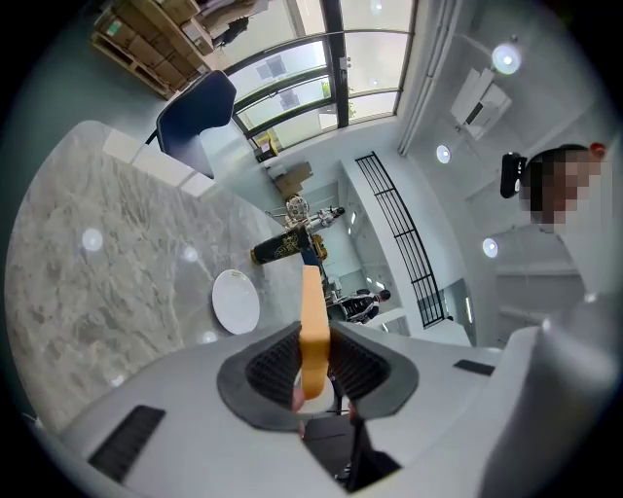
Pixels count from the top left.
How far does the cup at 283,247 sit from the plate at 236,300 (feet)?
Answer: 0.6ft
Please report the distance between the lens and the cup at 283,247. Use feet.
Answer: 1.4ft
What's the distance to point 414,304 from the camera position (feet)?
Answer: 12.1ft
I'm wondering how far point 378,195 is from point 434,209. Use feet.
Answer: 6.4ft
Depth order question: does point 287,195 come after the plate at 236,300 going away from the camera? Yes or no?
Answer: Yes
